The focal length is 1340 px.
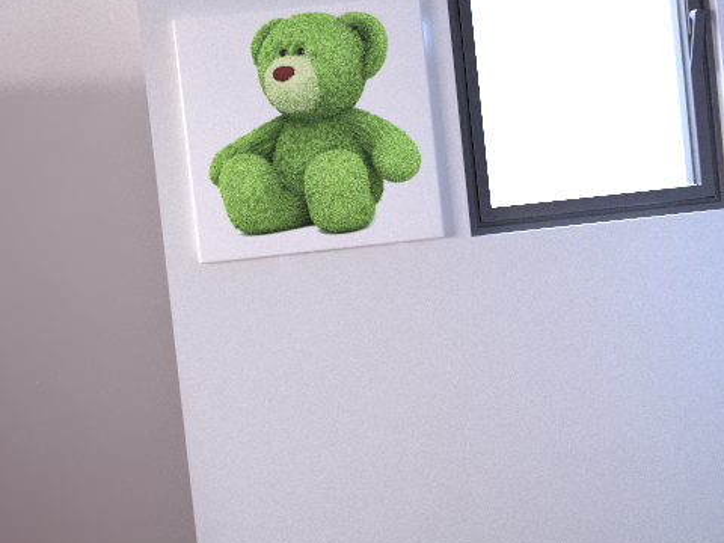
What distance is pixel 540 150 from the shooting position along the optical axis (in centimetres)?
254

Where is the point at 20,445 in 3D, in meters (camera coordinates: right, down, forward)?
(-0.72, 0.37, 2.76)

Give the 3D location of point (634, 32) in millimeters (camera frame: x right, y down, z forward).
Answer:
(510, -450, 2550)

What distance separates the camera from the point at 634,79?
255 cm

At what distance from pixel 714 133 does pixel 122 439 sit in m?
1.33

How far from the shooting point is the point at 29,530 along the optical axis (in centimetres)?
277

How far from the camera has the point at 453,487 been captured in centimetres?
248

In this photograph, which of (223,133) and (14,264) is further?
(14,264)

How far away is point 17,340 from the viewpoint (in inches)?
108

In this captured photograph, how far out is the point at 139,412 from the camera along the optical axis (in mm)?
2783

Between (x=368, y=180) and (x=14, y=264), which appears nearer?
(x=368, y=180)

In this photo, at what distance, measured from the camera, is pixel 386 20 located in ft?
7.95

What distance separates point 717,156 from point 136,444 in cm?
130

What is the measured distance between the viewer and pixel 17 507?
276cm

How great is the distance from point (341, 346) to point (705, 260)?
2.27 feet

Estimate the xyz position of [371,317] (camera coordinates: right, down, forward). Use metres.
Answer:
(0.02, 0.08, 2.46)

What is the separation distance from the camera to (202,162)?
2.40 metres

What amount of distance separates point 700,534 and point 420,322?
661 millimetres

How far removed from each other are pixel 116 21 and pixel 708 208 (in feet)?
4.07

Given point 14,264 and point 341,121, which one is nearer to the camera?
point 341,121

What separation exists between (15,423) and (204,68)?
0.89 m
